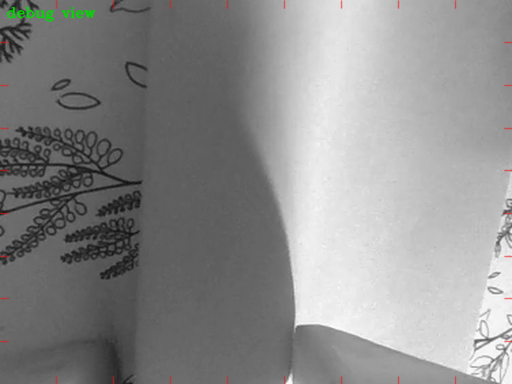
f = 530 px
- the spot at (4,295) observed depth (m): 0.08
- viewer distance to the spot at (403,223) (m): 0.11
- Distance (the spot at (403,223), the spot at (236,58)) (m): 0.05
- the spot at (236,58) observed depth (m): 0.08
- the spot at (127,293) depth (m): 0.09
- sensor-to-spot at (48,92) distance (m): 0.07
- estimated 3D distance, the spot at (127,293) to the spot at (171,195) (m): 0.02
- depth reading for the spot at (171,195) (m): 0.08
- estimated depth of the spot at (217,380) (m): 0.09
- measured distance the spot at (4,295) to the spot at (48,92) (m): 0.03
